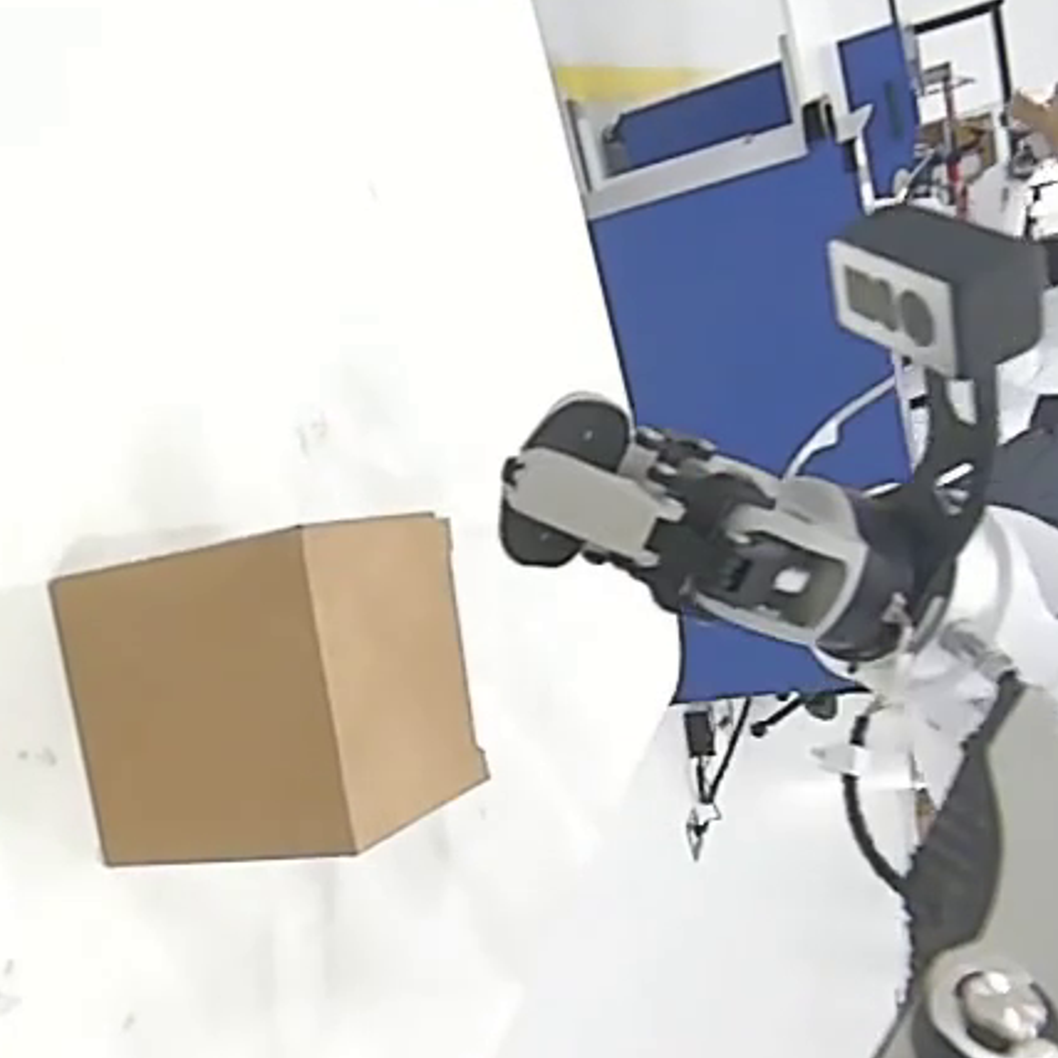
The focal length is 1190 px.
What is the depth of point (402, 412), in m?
0.515
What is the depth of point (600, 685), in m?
0.696
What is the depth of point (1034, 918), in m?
0.096
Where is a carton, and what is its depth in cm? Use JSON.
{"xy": [266, 682], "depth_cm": 29.5}
